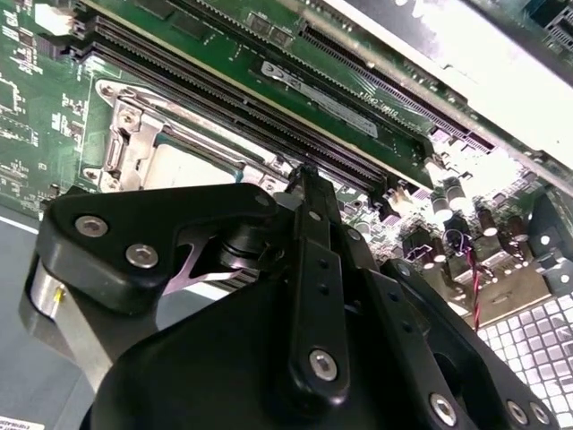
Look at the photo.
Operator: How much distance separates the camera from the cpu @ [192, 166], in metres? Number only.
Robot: 0.166
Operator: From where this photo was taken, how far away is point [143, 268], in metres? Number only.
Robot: 0.072
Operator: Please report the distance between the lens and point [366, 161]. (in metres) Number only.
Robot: 0.156
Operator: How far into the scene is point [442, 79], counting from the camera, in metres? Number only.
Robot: 0.063
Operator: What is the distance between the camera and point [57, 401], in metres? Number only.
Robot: 0.178
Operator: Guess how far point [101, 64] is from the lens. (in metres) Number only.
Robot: 0.143
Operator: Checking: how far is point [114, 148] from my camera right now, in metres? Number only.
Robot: 0.167
